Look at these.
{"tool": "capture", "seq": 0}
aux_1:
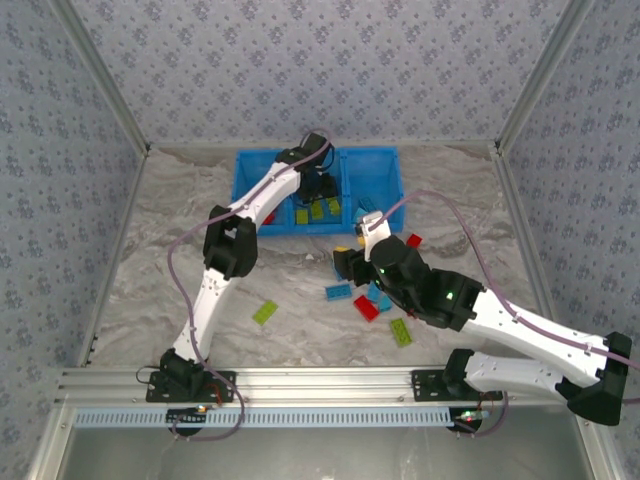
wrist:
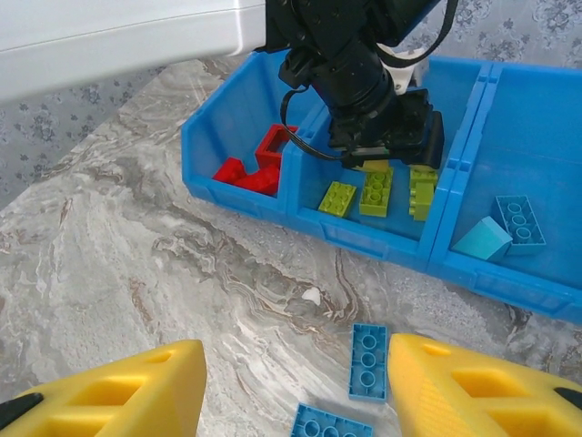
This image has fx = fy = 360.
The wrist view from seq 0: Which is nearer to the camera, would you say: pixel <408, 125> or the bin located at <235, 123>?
Of pixel <408, 125> and the bin located at <235, 123>, the lower depth value goes to pixel <408, 125>.
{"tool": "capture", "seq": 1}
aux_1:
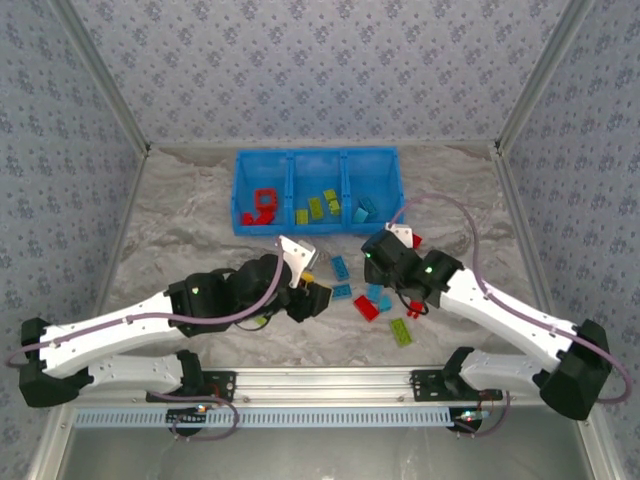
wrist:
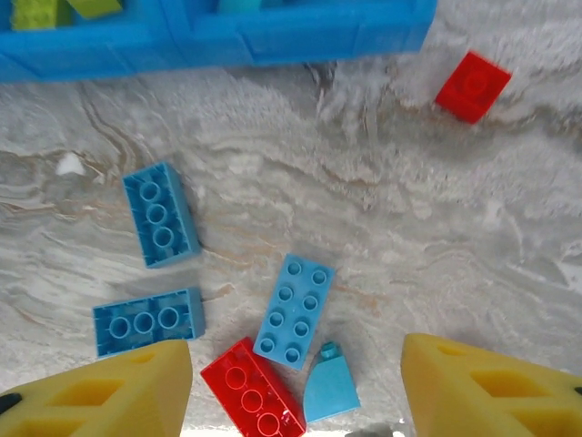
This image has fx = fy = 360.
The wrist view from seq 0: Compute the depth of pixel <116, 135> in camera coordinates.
Looking through the camera, pixel <116, 135> is about 24.9 in away.
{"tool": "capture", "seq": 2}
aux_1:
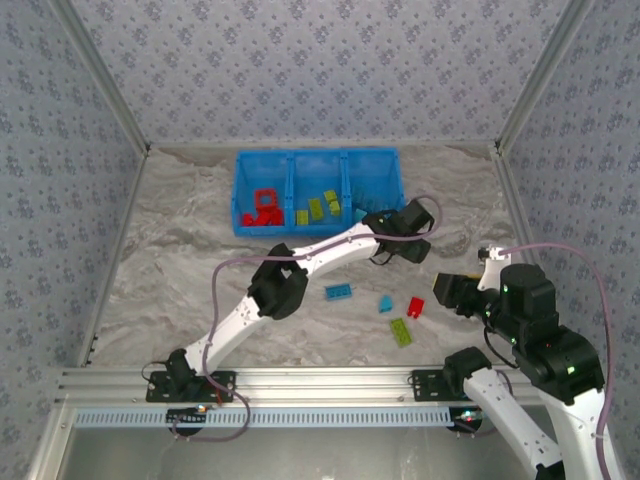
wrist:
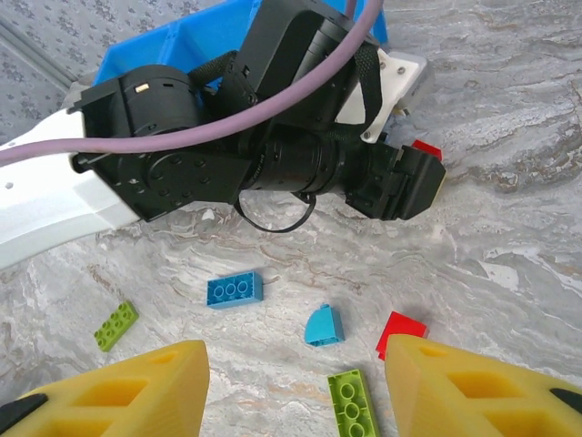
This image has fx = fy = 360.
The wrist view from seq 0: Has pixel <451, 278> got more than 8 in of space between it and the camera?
yes
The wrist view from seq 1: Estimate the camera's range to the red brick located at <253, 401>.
Judging by eye, the red brick located at <253, 401> is 8.2 in from the camera.
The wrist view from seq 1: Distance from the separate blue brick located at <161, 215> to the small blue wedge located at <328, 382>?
The distance from the small blue wedge located at <328, 382> to the separate blue brick located at <161, 215> is 5.8 in.
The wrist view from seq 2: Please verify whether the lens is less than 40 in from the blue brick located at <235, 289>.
yes
